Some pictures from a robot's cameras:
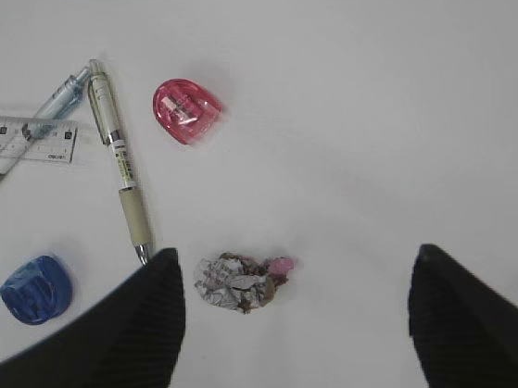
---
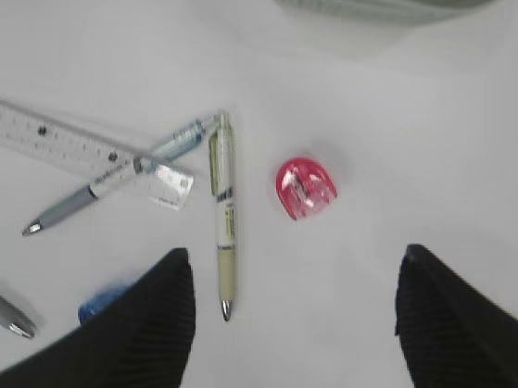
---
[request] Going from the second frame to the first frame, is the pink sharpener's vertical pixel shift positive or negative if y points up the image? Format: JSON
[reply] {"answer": "positive"}
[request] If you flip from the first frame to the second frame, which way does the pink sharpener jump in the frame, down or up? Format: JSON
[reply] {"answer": "down"}
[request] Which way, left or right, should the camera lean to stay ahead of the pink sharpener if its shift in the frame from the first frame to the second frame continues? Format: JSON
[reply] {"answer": "right"}
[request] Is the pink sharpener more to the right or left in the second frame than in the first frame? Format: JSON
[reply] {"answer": "right"}
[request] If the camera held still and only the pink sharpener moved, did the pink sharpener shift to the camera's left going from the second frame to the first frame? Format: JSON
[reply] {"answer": "yes"}
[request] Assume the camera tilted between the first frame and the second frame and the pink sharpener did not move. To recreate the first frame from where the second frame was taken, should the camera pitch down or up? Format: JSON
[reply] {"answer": "down"}
